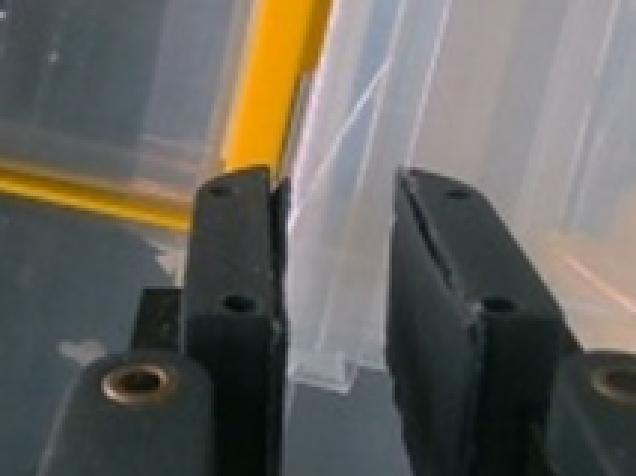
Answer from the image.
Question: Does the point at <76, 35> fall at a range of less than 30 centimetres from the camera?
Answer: yep

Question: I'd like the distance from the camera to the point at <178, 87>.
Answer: About 20.4 centimetres.

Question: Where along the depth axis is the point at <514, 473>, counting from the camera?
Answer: 8.3 centimetres or so.

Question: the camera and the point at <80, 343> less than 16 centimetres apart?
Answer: nope

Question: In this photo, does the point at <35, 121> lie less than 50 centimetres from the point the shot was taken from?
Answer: yep

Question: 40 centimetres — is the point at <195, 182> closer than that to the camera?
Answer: yep

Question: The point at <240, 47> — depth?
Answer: It's about 20.3 centimetres away.

